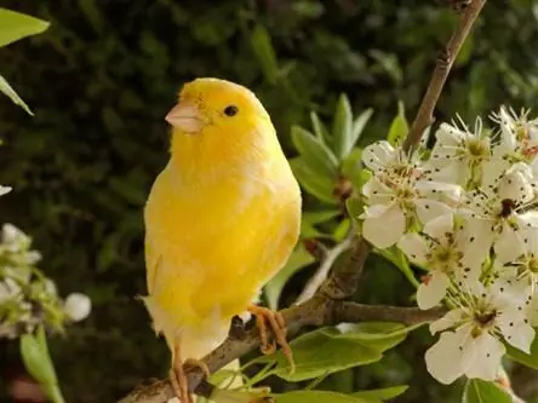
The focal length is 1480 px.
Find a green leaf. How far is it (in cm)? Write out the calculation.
Position in the image: (338, 350)
Endpoints: (272, 370), (417, 326)
Size in pixels = sqrt((417 - 272)**2 + (370 - 326)**2) = 152 px
True size ~ 4.4 cm
Depth = focal length * true size / size in pixels = 1480 * 4.4 / 152 = 42.8 cm
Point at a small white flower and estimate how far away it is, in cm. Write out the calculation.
Position in the image: (478, 334)
Endpoints: (431, 374), (521, 298)
Size in pixels = sqrt((521 - 431)**2 + (374 - 298)**2) = 118 px
True size ~ 3.1 cm
Depth = focal length * true size / size in pixels = 1480 * 3.1 / 118 = 38.9 cm
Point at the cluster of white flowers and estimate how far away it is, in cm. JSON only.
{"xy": [18, 289], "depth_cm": 56.4}
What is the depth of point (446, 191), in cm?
39.5
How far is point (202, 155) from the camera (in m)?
0.422
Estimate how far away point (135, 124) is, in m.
0.674
